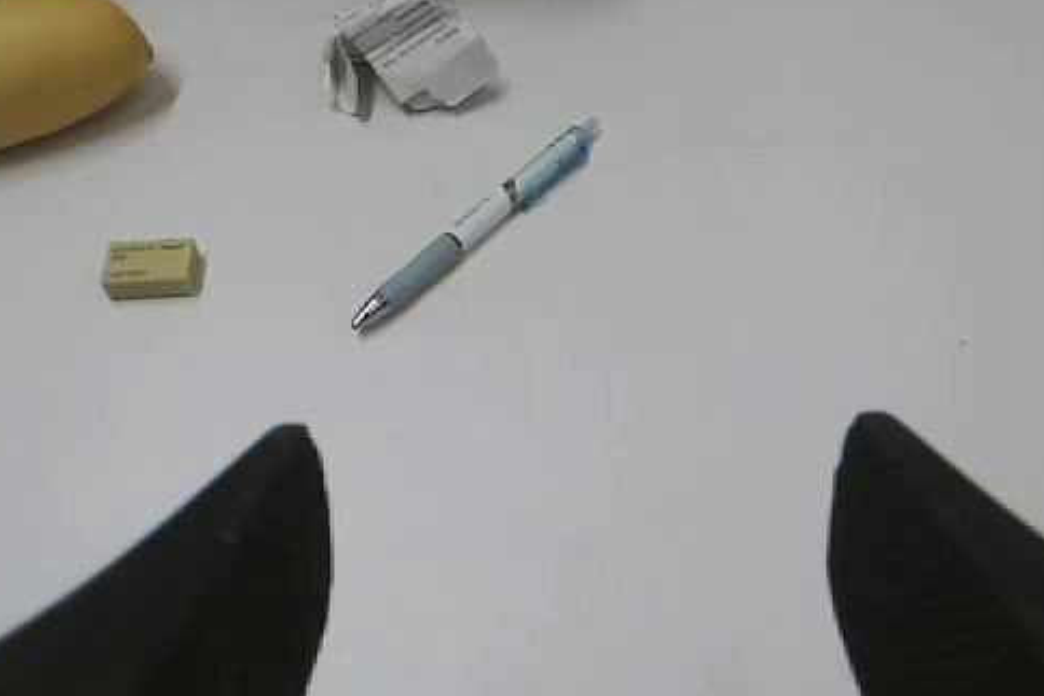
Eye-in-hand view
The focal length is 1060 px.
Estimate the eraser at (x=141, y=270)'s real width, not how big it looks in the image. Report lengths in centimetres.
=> 2.2 centimetres
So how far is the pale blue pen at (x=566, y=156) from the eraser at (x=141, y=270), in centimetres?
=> 17.3 centimetres
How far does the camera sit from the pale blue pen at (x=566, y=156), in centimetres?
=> 45.0 centimetres
